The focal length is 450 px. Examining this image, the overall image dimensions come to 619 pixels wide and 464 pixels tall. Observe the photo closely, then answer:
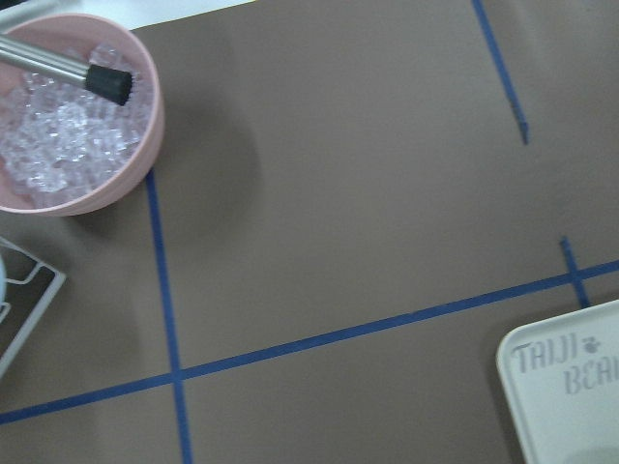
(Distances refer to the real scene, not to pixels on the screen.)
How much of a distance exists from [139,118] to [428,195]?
0.980ft

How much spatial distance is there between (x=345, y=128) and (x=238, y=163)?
0.405ft

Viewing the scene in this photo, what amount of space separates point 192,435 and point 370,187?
30.1 cm

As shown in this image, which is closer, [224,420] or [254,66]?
[224,420]

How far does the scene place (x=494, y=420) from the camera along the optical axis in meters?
0.418

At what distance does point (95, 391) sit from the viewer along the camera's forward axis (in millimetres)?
437

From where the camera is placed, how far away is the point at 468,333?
17.21 inches

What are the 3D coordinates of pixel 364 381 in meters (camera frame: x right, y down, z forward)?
(0.052, 0.140, 0.430)

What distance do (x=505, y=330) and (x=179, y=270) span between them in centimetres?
32.9

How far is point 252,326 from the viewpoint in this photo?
44.6 centimetres

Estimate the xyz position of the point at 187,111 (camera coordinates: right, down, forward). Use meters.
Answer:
(-0.137, -0.138, 0.503)

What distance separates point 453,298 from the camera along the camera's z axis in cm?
44.6

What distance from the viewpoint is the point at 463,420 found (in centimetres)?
41.9

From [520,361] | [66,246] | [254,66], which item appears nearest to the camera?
[520,361]

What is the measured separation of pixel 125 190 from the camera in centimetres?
42.5

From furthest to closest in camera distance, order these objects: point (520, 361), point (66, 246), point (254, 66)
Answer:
point (254, 66) > point (66, 246) > point (520, 361)

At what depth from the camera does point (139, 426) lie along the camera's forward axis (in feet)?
1.405

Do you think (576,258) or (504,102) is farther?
(504,102)

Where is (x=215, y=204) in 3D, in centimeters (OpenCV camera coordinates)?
(-10.0, -3.2, 47.7)

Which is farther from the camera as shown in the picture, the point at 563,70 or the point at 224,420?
the point at 563,70

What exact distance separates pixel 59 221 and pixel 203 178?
0.159 m

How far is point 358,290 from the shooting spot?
451mm

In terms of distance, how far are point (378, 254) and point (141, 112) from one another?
0.888 feet
